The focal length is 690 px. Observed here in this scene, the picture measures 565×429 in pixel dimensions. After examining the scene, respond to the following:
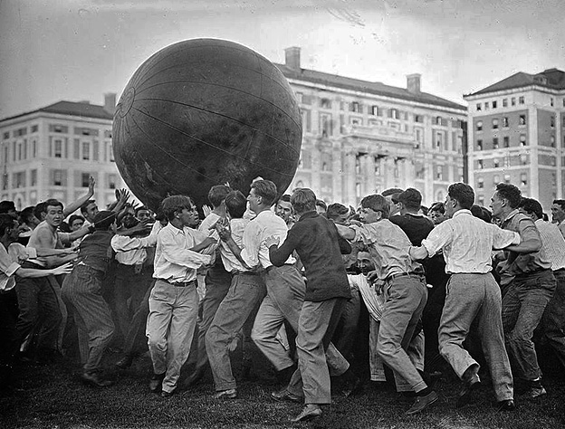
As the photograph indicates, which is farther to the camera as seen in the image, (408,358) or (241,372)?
(241,372)

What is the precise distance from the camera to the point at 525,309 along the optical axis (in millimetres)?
6301

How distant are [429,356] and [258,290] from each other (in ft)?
6.54

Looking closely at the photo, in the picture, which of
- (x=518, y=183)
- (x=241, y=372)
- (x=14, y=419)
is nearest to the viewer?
(x=14, y=419)

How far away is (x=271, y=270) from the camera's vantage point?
19.9 ft

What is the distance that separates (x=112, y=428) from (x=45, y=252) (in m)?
3.09

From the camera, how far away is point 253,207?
6211 millimetres

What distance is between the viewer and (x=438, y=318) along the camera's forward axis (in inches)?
273

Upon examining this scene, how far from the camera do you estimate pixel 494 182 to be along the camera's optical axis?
33.5 m

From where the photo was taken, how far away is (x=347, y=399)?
6.09 meters

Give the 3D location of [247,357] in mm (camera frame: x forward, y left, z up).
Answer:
(7094, 360, -1484)

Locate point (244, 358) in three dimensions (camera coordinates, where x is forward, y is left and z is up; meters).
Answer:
(7.11, 0.40, -1.50)

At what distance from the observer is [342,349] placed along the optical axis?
21.7ft

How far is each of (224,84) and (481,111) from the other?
74.6 ft

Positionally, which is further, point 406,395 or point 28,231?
point 28,231

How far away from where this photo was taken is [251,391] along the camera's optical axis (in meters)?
6.39

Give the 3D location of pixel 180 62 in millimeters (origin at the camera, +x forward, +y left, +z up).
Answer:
(7176, 1065, 1586)

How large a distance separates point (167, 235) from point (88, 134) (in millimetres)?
41119

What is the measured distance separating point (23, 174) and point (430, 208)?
40.8 meters

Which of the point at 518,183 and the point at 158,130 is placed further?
the point at 518,183

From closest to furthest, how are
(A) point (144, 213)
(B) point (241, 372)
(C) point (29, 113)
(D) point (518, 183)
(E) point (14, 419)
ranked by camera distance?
1. (E) point (14, 419)
2. (B) point (241, 372)
3. (A) point (144, 213)
4. (D) point (518, 183)
5. (C) point (29, 113)

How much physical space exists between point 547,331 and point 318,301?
255 cm

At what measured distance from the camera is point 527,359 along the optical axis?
20.1 feet
